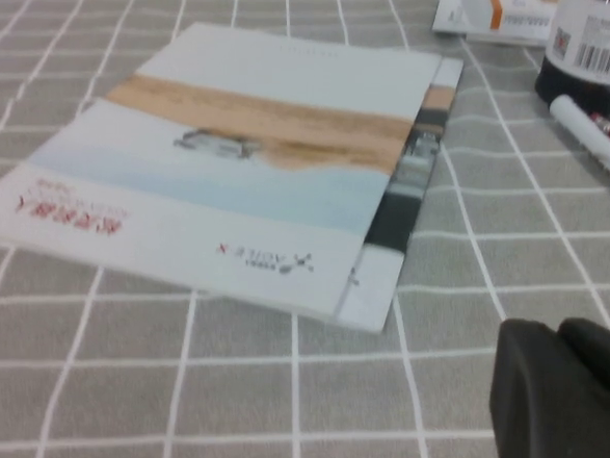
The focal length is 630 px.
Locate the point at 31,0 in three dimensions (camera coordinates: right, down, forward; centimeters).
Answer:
(-25.4, -21.2, 59.3)

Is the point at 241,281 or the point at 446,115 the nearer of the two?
the point at 241,281

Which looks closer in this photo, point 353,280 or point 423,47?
point 353,280

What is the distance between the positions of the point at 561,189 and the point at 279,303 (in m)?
0.184

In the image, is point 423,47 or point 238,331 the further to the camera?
point 423,47

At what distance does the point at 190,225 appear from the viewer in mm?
339

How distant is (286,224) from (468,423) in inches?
5.52

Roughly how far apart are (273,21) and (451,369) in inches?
15.02

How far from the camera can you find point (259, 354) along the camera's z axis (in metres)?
0.276

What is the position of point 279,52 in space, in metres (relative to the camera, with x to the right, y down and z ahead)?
(-0.021, -0.140, 0.500)

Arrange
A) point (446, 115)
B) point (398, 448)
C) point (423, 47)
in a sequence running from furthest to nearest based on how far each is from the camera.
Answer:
point (423, 47)
point (446, 115)
point (398, 448)

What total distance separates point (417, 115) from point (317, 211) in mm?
125

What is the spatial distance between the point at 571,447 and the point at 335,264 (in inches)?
9.67

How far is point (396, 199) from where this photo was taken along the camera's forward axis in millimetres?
356

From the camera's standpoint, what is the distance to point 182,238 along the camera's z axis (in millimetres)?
331

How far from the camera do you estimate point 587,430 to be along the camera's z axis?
73mm

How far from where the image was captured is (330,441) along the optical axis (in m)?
0.244

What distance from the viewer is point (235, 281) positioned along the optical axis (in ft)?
1.006

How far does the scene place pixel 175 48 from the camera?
1.663 ft

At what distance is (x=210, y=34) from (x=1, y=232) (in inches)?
10.30

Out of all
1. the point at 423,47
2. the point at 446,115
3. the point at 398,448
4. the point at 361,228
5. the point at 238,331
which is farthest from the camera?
the point at 423,47

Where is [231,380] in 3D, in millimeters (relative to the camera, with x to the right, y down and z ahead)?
(-31, 64, 266)

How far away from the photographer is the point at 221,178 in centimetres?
37.1
